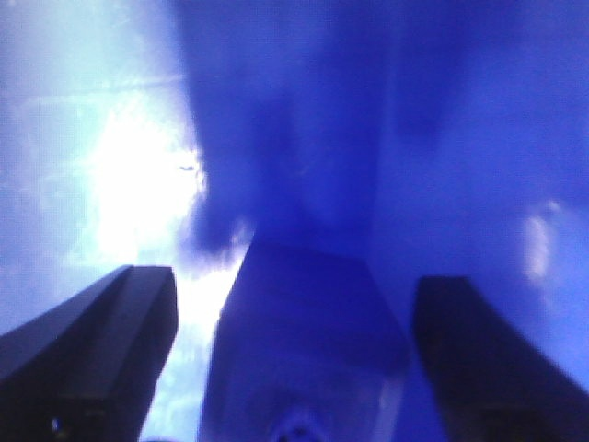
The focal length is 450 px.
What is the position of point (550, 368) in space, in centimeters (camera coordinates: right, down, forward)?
(4.5, 2.8, 7.8)

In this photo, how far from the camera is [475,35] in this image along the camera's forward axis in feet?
0.510

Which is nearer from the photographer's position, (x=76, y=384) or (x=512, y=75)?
(x=76, y=384)

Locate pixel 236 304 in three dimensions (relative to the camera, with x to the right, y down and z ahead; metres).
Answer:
(-0.011, 0.024, 0.107)

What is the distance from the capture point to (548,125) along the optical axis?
0.519 feet

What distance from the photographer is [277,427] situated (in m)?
0.096

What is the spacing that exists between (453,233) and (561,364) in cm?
6.2

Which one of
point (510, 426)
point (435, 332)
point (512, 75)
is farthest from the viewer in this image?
point (512, 75)

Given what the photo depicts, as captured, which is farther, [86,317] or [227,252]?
[227,252]

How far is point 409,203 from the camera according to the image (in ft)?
0.537

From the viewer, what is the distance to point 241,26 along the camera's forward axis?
6.23 inches

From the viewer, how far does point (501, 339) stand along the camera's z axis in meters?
0.086

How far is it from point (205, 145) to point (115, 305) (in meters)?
0.081

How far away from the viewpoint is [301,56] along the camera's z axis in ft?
0.521

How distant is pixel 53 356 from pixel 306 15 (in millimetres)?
130

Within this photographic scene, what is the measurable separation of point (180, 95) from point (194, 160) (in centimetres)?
2.3

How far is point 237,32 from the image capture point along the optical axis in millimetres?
159

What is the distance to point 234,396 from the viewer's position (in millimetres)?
100

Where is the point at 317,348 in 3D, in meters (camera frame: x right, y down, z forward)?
(0.007, 0.032, 0.099)

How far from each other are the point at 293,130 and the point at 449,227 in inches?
2.60

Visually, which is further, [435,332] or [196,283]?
[196,283]

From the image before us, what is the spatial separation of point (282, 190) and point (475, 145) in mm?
69

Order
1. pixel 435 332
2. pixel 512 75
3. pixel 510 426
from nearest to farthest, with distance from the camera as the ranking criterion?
pixel 510 426 → pixel 435 332 → pixel 512 75
